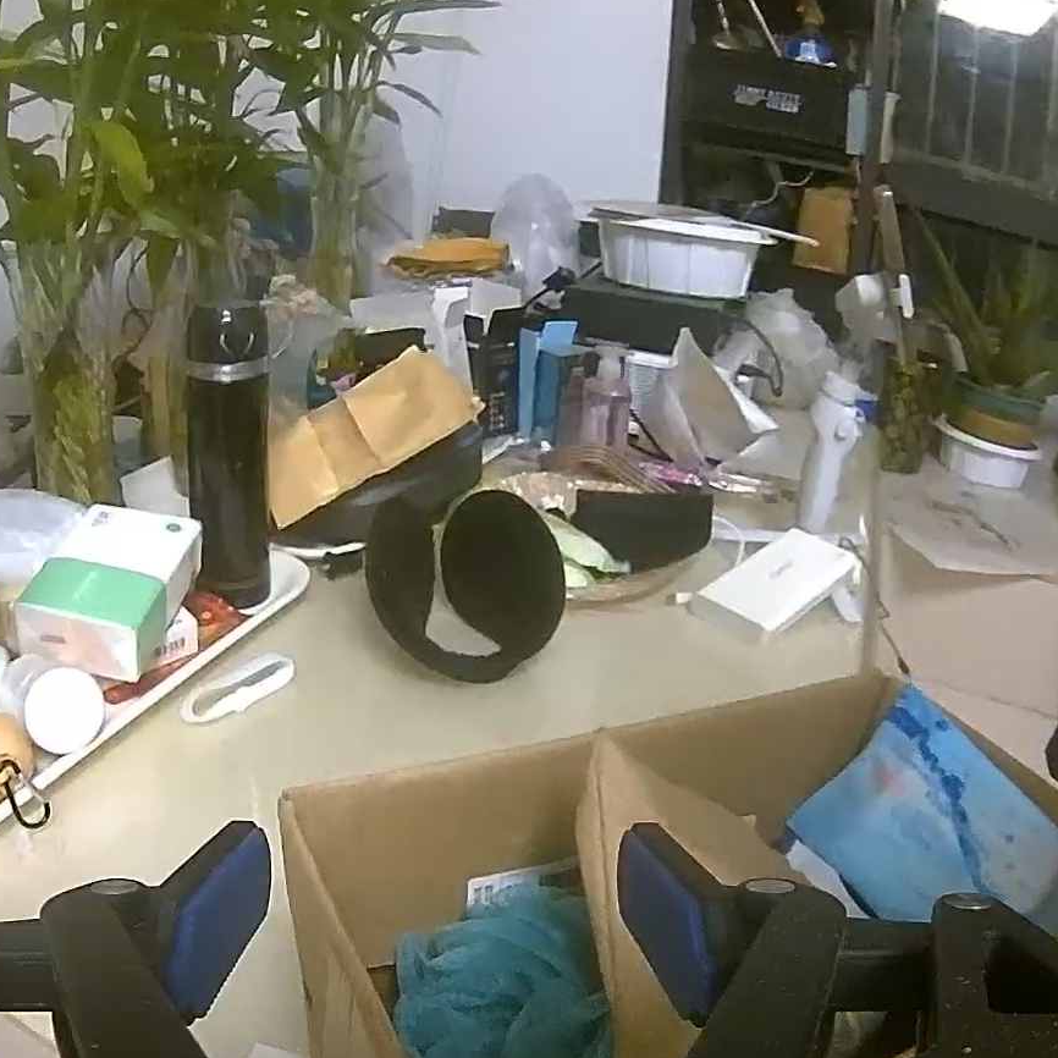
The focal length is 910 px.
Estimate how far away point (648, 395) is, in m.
1.074
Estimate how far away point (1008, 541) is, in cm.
141.4
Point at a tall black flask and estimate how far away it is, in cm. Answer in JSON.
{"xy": [225, 335], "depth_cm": 62.2}
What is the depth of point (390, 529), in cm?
64.3
